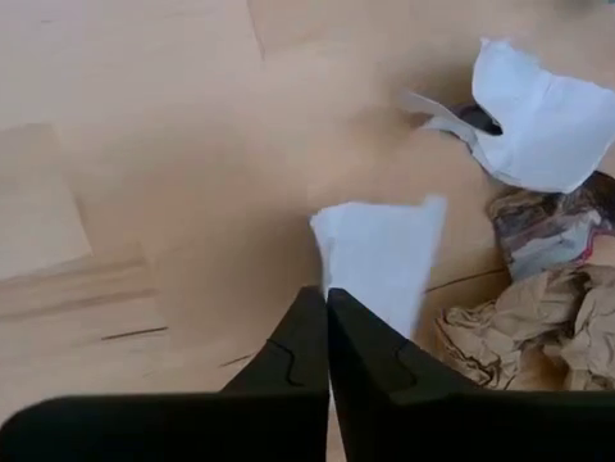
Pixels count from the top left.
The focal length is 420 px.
checking depth order, the brown wad seen at 543,320 or the spot at 315,374 nearer the camera? -> That would be the spot at 315,374.
checking depth order, the spot at 119,146 or the spot at 501,272 nearer the camera? -> That would be the spot at 119,146.
what depth is the white scrap seen at 381,250 at
I need it in inches. Round it. -> The white scrap seen at 381,250 sits about 6 inches away.
Give me the range from the camera to the spot at 164,247. I need it in inches. Round it. -> Its depth is about 6 inches.
How far are the spot at 164,247 and the brown wad seen at 543,320 from each other? I need it in inches. Round it. -> Roughly 6 inches.
